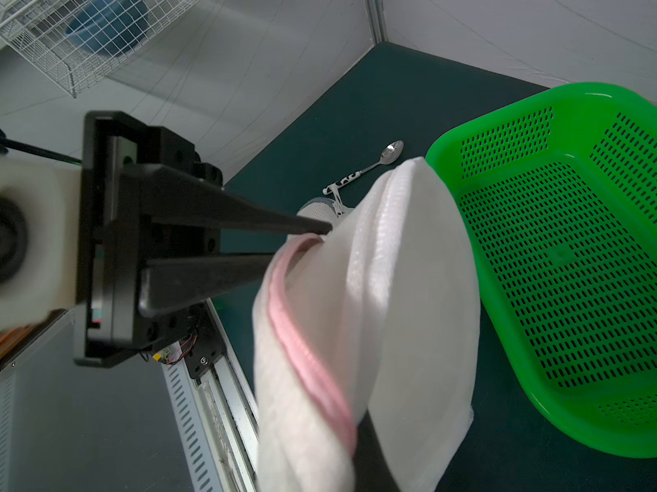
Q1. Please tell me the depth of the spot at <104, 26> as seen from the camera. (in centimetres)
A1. The spot at <104, 26> sits about 40.5 cm away.

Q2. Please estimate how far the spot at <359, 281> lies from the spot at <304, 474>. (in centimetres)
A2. They're about 5.0 cm apart.

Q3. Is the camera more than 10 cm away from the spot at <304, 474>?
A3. no

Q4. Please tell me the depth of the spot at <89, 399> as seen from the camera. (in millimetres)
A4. About 542 mm from the camera.

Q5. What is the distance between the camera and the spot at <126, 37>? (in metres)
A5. Close to 0.423 m.

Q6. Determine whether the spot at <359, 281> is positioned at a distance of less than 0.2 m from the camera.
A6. yes

